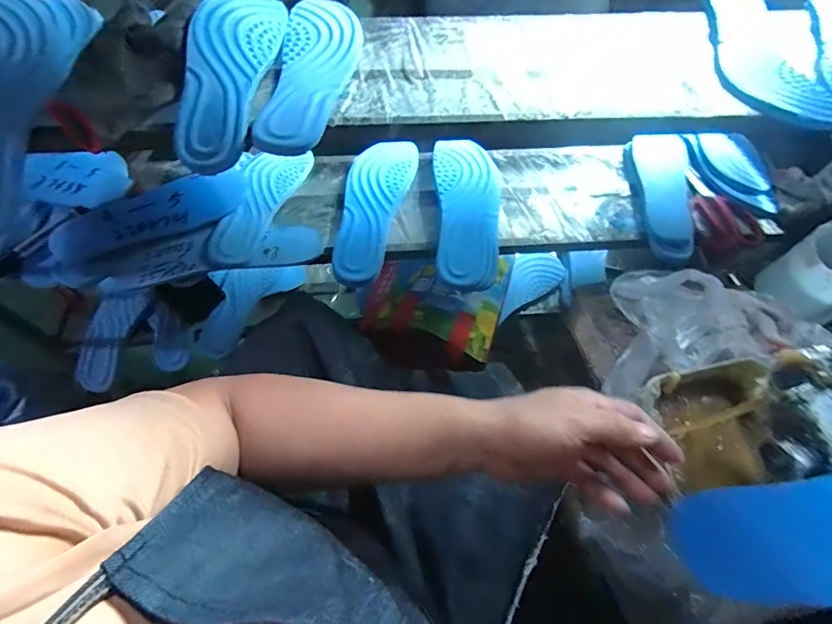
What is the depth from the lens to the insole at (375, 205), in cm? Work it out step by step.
Opposite edges: (394, 141), (341, 283)
True size across the line of sight ~ 21.7 cm
Apparent size = sqrt((394 - 341)**2 + (283 - 141)**2) = 152 px
Focal length ~ 430 px
Distance from the camera = focal length * true size / apparent size = 430 * 21.7 / 152 = 61.4 cm
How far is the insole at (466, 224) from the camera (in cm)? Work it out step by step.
Opposite edges: (465, 139), (471, 290)
True size across the line of sight ~ 21.1 cm
Apparent size = sqrt((471 - 465)**2 + (290 - 139)**2) = 151 px
Distance from the camera = focal length * true size / apparent size = 430 * 21.1 / 151 = 60.1 cm
